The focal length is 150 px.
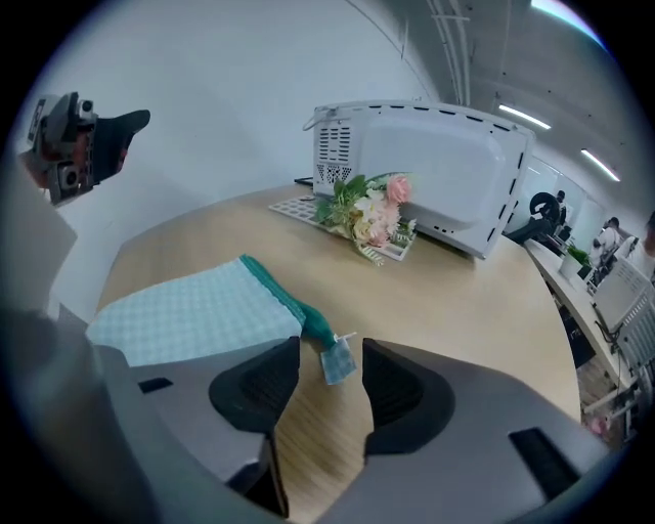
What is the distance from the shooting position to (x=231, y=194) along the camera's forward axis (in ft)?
1.942

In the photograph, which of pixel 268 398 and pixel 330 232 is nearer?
pixel 268 398

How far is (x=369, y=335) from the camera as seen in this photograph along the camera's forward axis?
140mm

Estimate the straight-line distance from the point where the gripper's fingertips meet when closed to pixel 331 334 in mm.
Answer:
21

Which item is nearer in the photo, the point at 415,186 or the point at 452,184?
the point at 452,184

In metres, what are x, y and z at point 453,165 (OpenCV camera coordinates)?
(0.197, -0.156, 0.183)

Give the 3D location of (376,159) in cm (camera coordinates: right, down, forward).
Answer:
(8.6, -19.6, 25.3)

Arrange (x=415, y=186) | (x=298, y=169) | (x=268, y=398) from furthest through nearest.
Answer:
(x=298, y=169), (x=415, y=186), (x=268, y=398)

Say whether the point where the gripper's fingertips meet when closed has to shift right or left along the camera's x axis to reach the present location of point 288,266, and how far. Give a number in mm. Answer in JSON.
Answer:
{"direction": "left", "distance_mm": 53}

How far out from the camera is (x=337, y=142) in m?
0.311

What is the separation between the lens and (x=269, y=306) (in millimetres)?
136

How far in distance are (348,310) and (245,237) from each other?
0.230 meters

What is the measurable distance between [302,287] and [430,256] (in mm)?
234

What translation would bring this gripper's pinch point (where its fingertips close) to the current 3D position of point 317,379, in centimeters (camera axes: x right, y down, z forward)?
(-0.3, 4.1, 0.1)

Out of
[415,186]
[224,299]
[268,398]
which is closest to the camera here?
[268,398]

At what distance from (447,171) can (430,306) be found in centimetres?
21.6

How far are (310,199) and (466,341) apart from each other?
1.596 ft

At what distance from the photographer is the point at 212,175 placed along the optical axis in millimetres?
494

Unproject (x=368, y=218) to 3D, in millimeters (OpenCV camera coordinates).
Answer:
(53, -62, 207)

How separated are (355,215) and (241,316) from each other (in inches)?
7.48

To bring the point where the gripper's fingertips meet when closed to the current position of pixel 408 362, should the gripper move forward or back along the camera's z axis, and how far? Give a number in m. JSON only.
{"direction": "back", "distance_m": 0.046}

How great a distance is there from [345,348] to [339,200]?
0.209 m

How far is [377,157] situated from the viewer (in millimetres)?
250

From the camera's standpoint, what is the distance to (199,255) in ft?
0.712

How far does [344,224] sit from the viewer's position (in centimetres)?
24.0

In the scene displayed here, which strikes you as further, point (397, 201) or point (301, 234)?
point (301, 234)

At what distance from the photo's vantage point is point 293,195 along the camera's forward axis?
501 millimetres
